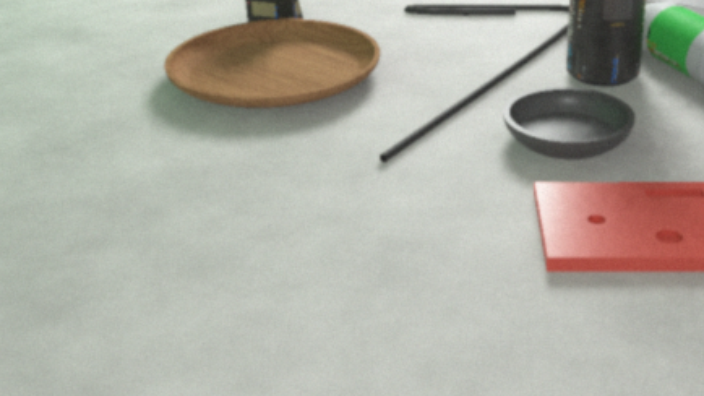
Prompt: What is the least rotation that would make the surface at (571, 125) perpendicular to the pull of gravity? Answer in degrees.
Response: 0

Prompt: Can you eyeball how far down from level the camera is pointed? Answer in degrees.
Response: 30

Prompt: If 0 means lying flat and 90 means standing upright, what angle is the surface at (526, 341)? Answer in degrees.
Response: 0

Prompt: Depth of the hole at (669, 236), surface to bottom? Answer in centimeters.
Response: 0.4

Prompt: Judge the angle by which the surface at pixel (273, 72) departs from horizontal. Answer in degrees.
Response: 0

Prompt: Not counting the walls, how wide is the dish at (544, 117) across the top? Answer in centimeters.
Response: 7.4

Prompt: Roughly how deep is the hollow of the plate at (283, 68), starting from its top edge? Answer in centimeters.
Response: 1.3

